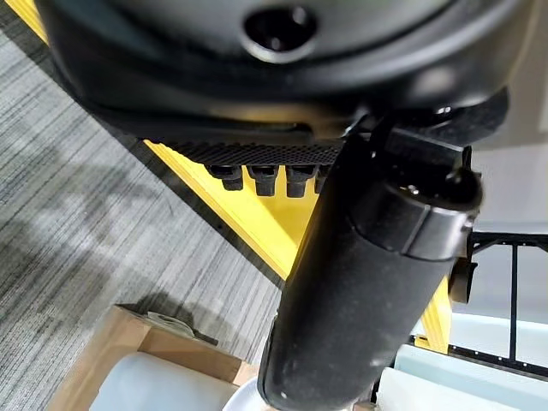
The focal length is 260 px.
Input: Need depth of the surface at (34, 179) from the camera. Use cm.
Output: Roughly 49.8 cm
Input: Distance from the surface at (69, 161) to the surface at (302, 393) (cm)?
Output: Roughly 66.1 cm
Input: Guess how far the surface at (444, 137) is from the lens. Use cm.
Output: Roughly 6.2 cm
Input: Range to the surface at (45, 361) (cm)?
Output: Roughly 52.2 cm
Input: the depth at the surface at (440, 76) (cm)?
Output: Roughly 4.9 cm
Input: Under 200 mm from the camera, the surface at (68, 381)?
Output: Nope
